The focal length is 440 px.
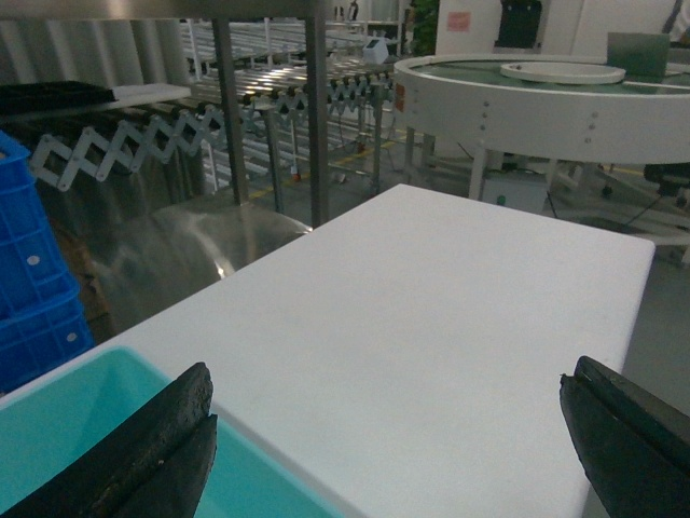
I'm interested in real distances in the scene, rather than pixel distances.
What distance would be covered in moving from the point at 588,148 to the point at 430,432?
1.520 meters

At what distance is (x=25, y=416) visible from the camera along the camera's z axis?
0.983 feet

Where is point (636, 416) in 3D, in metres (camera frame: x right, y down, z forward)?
(0.052, 0.027, 0.081)

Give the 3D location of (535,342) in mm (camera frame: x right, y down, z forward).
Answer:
(208, 83, 505)

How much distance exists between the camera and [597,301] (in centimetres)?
57.6

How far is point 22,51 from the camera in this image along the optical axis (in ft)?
5.376

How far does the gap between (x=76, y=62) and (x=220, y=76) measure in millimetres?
929

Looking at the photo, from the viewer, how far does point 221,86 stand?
1350mm

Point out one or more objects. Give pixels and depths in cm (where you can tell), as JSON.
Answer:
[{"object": "blue box", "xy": [66, 432]}, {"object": "steel shelf", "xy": [318, 108], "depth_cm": 114.3}]

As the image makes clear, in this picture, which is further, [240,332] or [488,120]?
[488,120]

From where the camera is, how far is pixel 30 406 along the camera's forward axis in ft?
0.986

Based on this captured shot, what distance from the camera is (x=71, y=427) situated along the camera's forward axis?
12.81 inches

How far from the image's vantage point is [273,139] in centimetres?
184.9

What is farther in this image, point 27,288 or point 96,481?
point 27,288

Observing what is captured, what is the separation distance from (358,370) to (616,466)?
1.268 ft

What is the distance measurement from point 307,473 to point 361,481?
0.045 metres

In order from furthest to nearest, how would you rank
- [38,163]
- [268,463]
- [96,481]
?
[38,163], [268,463], [96,481]

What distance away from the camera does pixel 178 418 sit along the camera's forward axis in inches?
3.26
